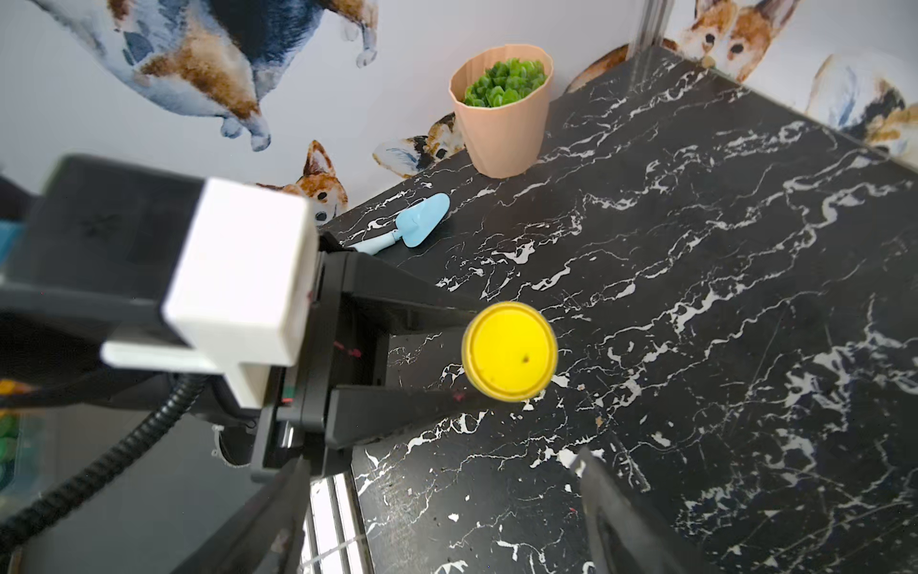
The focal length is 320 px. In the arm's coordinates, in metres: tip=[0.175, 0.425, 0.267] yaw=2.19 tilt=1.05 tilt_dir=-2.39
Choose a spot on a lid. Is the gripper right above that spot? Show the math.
Lid: pixel (510, 351)
Spot straight below the gripper: (507, 501)
Error right in the image ≈ 0.021 m
Error up in the image ≈ 0.037 m
Image right, in the arm's axes = (cos(yaw), sin(yaw)) = (cos(2.19), sin(2.19)) = (-0.580, 0.814)
Image up, in the arm's axes = (-sin(yaw), cos(yaw)) = (-0.814, -0.580)
Move = error right * image right + error up * image up = 0.021 * (-0.580, 0.814) + 0.037 * (-0.814, -0.580) = (-0.042, -0.004) m
Target = tip + move = (0.175, 0.425) + (-0.042, -0.004) = (0.133, 0.421) m
Length of the move = sqrt((-0.042)^2 + (-0.004)^2) = 0.042 m
Lined up (within 0.02 m)? 0.042 >= 0.02, so no
